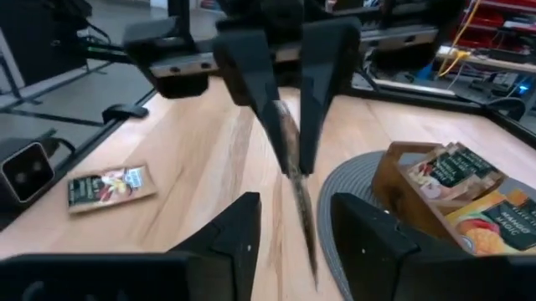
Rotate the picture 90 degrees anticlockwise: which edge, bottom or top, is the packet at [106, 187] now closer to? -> bottom
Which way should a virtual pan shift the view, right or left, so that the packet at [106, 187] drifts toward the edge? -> right
